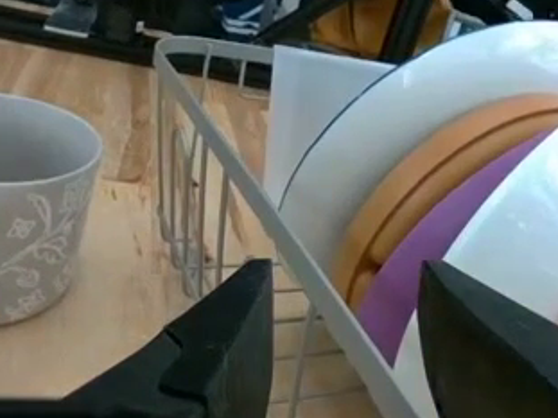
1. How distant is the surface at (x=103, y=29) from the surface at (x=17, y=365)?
20.7 in
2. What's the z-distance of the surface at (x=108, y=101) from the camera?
23.9 in
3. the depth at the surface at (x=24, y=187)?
10.5 in
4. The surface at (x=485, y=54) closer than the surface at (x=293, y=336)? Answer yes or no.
Yes
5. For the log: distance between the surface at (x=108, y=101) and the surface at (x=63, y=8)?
9.1 in
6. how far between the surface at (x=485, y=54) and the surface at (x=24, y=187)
8.7 in
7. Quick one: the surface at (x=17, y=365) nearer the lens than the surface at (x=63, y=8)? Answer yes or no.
Yes
